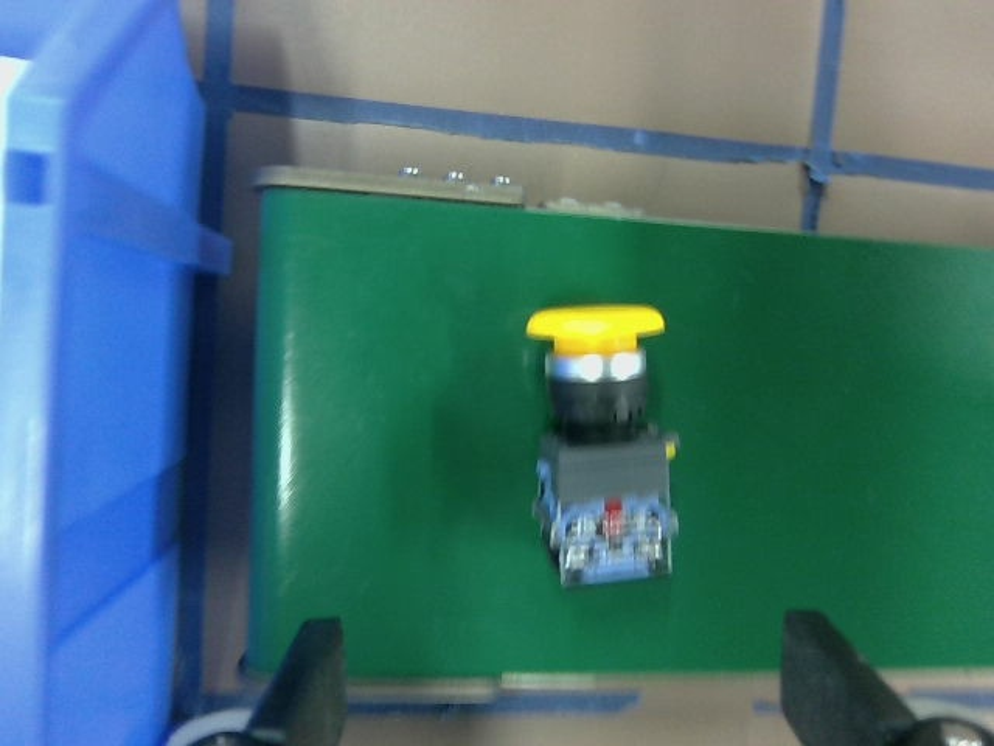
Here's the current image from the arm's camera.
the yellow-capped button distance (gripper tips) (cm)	9.1
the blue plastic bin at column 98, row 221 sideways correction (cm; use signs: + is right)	-10.2
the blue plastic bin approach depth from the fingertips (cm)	0.8
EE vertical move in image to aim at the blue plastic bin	up
